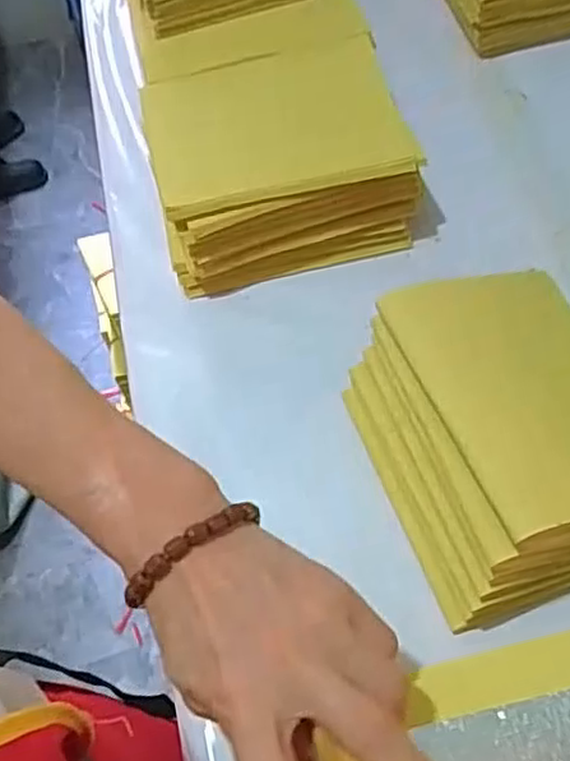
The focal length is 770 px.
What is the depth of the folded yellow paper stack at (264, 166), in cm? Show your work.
Edge pixels: (160, 203), (416, 139)
True size: about 18.4 cm
Size in pixels = sqrt((416 - 160)^2 + (203 - 139)^2) = 264 px
Depth = focal length * true size / size in pixels = 770 * 18.4 / 264 = 53.7 cm
